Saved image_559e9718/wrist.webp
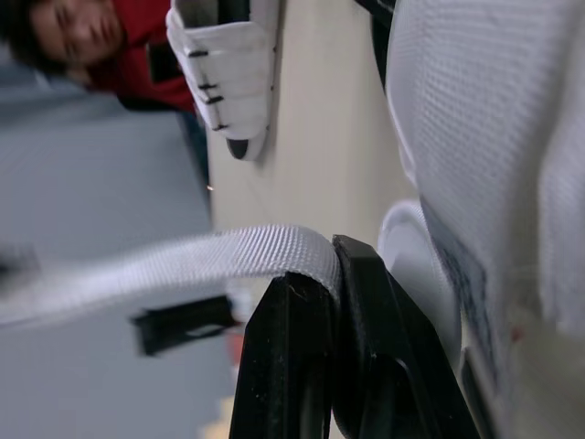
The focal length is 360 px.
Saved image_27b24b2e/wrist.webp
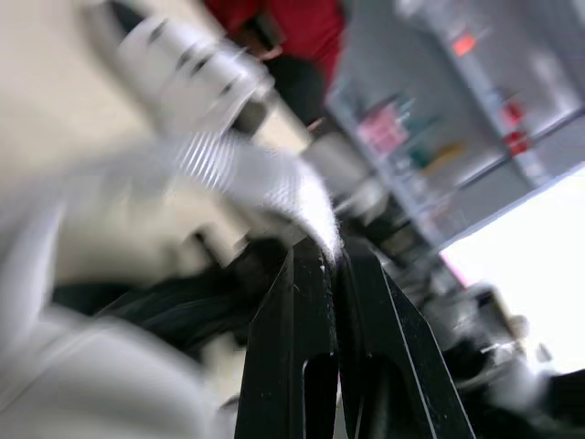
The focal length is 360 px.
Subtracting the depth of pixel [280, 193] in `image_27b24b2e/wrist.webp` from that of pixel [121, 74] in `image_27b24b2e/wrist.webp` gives 23.3 centimeters.
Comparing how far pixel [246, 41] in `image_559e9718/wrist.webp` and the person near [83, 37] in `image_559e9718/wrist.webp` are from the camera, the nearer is pixel [246, 41] in `image_559e9718/wrist.webp`.
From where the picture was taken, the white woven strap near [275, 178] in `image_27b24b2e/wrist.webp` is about 7.6 centimeters away.
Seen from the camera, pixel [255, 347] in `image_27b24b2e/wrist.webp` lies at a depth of 6.1 centimeters.
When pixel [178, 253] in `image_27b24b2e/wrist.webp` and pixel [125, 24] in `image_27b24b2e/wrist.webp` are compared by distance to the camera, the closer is pixel [178, 253] in `image_27b24b2e/wrist.webp`.
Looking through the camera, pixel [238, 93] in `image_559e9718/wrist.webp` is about 31.0 centimeters away.
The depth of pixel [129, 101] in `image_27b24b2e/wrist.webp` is 29.6 centimeters.
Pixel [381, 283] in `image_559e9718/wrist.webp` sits 6.7 centimeters from the camera.
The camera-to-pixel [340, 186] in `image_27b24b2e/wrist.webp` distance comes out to 16.2 centimeters.
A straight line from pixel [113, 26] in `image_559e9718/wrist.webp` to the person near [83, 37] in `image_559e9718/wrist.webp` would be 7.7 centimeters long.
